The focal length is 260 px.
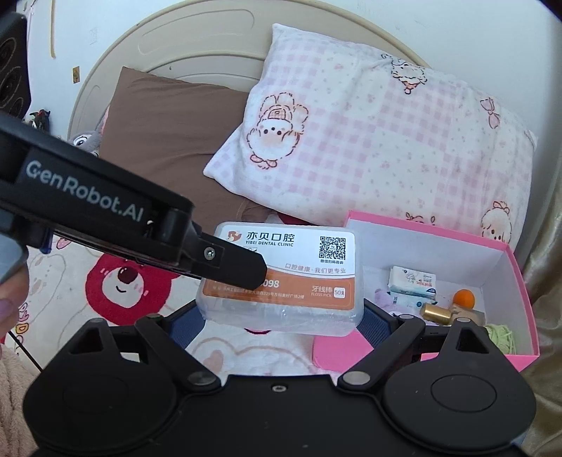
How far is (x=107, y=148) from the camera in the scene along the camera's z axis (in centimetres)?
64.3

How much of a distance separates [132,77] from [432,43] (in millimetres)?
818

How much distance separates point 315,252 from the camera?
12.6cm

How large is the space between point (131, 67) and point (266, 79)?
56.3cm

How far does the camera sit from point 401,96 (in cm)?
39.1

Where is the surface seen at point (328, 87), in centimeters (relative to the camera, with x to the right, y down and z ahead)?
(9.0, -28.4, 40.8)

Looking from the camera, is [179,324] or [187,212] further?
[179,324]

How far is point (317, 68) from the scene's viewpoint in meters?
0.403

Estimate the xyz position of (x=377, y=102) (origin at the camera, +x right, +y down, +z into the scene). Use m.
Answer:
(0.180, -0.258, 0.405)

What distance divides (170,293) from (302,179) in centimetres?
30.4

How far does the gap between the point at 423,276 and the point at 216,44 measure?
720 millimetres

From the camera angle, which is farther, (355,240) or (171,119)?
(171,119)

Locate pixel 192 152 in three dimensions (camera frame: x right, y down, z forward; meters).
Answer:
(-0.189, -0.198, 0.524)

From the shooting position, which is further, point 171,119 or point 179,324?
point 171,119

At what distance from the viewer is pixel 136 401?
1.76 inches

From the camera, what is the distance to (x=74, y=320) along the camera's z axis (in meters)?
0.355

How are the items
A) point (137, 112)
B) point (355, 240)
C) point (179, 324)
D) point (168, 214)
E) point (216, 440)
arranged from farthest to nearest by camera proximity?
point (137, 112) → point (355, 240) → point (179, 324) → point (168, 214) → point (216, 440)

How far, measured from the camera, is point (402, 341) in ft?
0.235

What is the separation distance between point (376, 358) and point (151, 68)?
0.899 meters

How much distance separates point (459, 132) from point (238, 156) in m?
0.434

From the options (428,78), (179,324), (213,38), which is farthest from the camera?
(213,38)

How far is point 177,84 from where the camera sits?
0.574m

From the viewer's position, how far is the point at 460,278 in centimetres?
37.9
